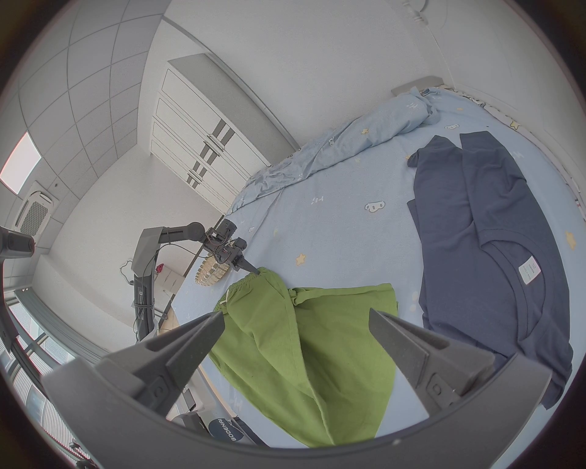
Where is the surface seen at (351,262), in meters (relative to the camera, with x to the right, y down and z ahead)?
(0.125, 0.058, 0.320)

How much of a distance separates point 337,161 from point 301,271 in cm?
51.3

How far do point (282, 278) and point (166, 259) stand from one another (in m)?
3.438

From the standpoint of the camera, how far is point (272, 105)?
4.601 ft

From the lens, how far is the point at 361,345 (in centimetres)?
20.2

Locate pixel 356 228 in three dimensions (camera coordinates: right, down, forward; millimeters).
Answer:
(155, -14, 366)

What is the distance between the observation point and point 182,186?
8.227ft

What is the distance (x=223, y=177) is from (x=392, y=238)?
201.1cm

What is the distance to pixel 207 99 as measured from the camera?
1.025 metres

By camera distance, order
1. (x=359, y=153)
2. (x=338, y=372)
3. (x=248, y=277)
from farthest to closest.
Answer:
(x=359, y=153) → (x=248, y=277) → (x=338, y=372)

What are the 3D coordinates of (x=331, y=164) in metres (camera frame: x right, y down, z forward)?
(0.175, -0.312, 0.659)

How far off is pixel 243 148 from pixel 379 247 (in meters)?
1.544

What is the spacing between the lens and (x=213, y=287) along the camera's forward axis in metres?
0.678

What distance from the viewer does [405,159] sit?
1.250ft

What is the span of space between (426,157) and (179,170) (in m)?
2.745

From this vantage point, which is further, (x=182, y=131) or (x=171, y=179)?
(x=171, y=179)

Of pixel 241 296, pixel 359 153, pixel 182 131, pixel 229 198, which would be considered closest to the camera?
pixel 241 296

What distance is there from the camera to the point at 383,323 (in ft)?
0.236

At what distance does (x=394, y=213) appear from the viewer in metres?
0.316

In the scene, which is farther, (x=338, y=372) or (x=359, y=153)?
(x=359, y=153)

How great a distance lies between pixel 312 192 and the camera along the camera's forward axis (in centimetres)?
62.5

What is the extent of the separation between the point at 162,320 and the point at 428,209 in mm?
4144
